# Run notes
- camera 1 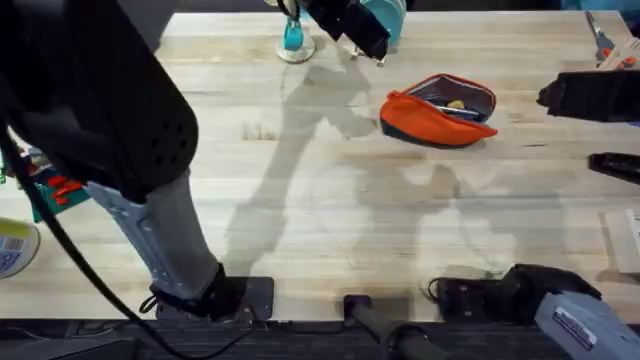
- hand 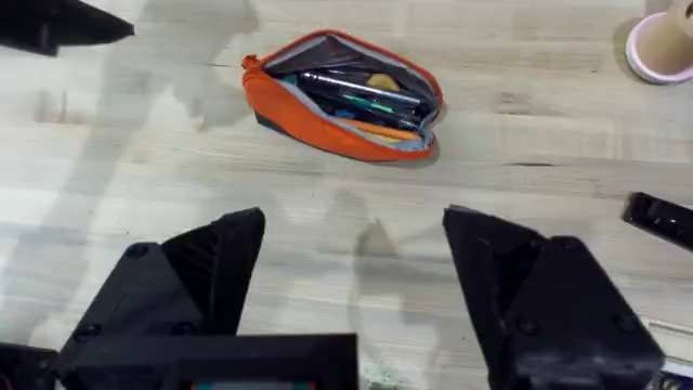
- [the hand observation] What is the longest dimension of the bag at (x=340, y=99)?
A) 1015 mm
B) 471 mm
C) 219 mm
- C
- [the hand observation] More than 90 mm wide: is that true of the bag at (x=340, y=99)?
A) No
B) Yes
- B
